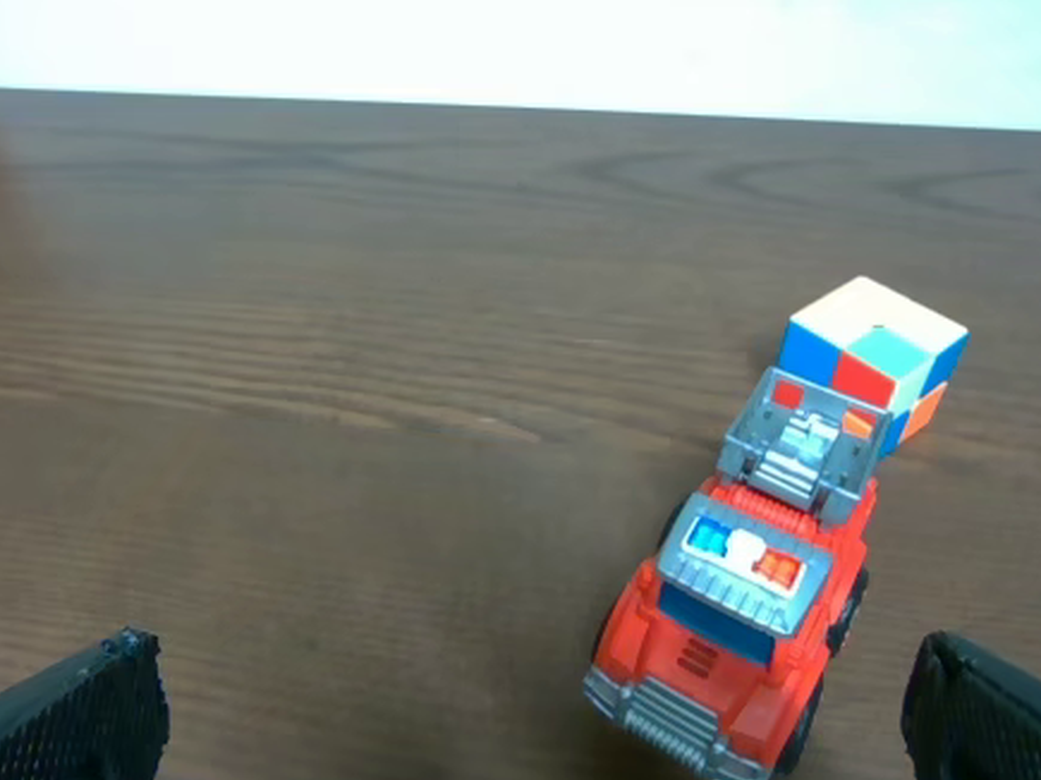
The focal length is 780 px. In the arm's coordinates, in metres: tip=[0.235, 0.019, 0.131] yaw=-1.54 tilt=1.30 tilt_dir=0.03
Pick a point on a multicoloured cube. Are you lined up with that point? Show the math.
Multicoloured cube: pixel (877, 348)
Going straight down, the gripper lands: below the picture
Offset right in the picture ~ 0.134 m
Offset up in the picture ~ 0.183 m
Picture right, in the arm's axes = (cos(yaw), sin(yaw)) = (cos(-1.54), sin(-1.54)) = (0.031, -1.000)
Picture up, in the arm's axes = (-sin(yaw), cos(yaw)) = (1.000, 0.031)
Move = offset right * picture right + offset up * picture up = 0.134 * (0.031, -1.000) + 0.183 * (1.000, 0.031) = (0.187, -0.128) m
New position = tip + move = (0.235, 0.019) + (0.187, -0.128) = (0.422, -0.109) m
Length of the move = sqrt(0.187**2 + (-0.128)**2) = 0.227 m
Lined up (within 0.02 m)? 0.227 >= 0.02, so no
